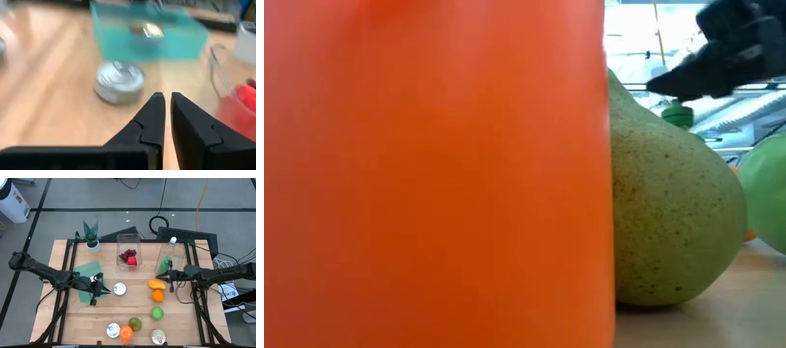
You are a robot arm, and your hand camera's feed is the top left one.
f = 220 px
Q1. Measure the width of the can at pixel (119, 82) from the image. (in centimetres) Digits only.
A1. 7.6

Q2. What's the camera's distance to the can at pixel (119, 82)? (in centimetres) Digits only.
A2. 35.1

